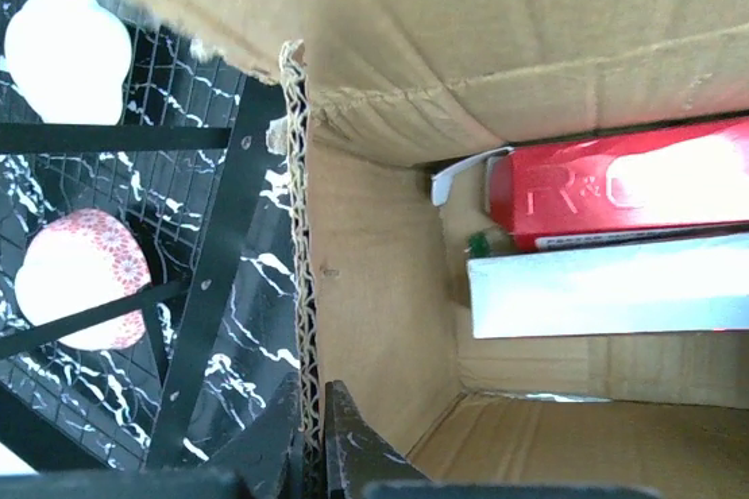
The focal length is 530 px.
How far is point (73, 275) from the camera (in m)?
0.376
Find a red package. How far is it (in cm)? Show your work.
Position in the image: (641, 185)
Edge pixels: (619, 135), (633, 238)
Size in the image = √((633 - 619)² + (238 - 135)²) = 104 px
Actual size ≈ 4.3 cm
Depth = focal length · actual size / size in the image = 530 · 4.3 / 104 = 21.9 cm
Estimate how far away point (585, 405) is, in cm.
27.8
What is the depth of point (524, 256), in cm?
23.9
